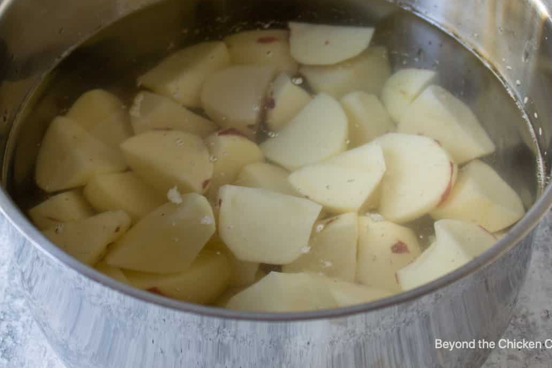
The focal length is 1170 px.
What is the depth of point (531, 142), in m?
0.48
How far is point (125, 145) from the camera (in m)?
0.47
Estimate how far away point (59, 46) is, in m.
0.51
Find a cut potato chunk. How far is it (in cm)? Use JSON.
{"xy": [166, 237], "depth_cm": 43.5}
